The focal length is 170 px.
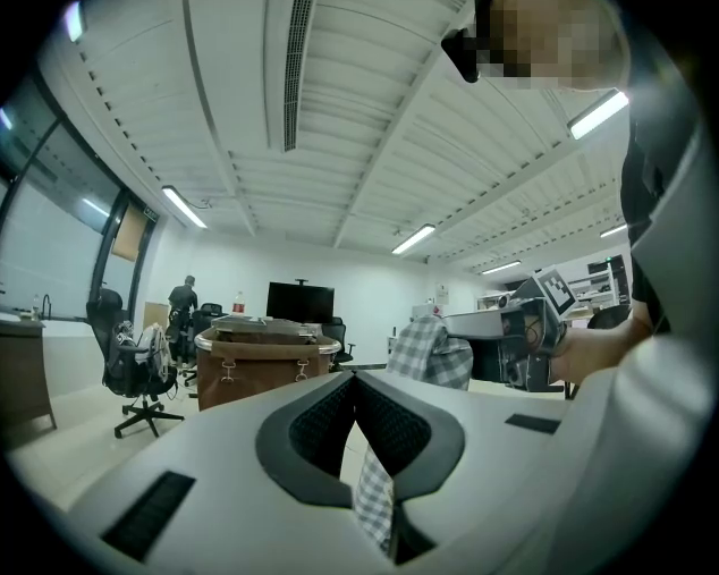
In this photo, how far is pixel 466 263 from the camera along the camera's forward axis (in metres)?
5.01

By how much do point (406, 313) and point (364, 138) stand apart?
3669 mm

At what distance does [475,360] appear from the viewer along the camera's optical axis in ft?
0.61

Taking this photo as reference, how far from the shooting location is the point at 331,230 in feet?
11.64

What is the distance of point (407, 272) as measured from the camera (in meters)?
4.38

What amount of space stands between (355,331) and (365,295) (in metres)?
0.85

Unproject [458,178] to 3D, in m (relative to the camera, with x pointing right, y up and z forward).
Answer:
(1.338, 1.462, 1.883)

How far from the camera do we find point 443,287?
15.177 feet

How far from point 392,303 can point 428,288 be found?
1183 mm

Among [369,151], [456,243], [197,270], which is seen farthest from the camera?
[456,243]

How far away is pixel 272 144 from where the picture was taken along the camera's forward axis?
4.001 feet

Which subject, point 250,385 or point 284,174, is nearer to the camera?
point 250,385

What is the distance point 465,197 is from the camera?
7.329ft

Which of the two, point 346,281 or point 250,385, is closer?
point 250,385

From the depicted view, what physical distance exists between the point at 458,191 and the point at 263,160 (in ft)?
8.86

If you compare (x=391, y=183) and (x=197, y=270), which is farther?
(x=197, y=270)

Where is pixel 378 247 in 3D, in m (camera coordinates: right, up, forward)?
(0.472, 1.003, 4.229)

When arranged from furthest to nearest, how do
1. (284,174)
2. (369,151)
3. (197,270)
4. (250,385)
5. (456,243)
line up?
(456,243) > (197,270) > (284,174) > (369,151) > (250,385)

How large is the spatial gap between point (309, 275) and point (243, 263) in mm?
1439

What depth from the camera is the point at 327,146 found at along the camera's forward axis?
5.184ft

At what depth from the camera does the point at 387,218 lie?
302.4 centimetres

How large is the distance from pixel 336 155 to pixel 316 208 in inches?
45.11

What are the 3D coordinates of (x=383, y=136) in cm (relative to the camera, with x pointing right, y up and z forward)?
(25.7, 156.3, 141.9)
